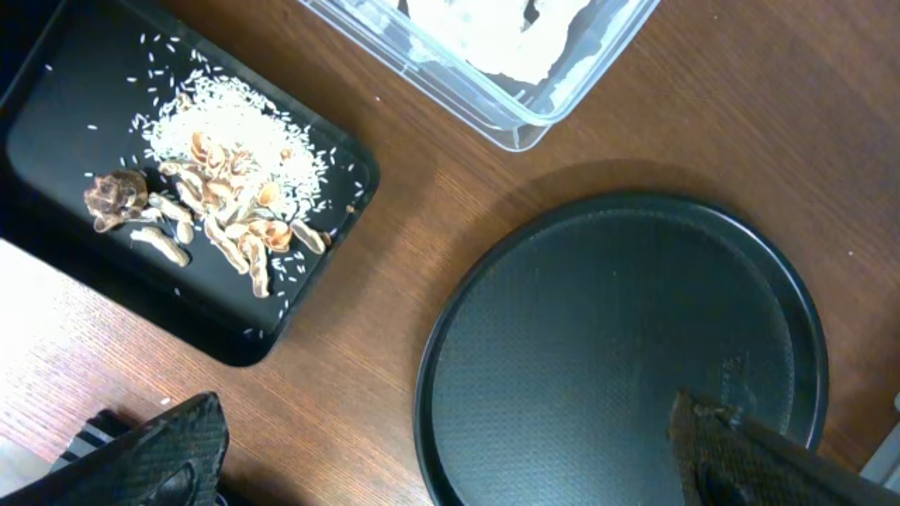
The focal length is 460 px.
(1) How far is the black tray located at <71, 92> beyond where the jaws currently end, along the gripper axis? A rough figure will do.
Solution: 0.27 m forward.
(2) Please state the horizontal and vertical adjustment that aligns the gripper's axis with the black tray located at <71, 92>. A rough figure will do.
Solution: Move 0.28 m left and 0.03 m up to align with the black tray located at <71, 92>.
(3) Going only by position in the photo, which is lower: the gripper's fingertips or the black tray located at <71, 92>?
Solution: In the photo, the gripper's fingertips appear lower than the black tray located at <71, 92>.
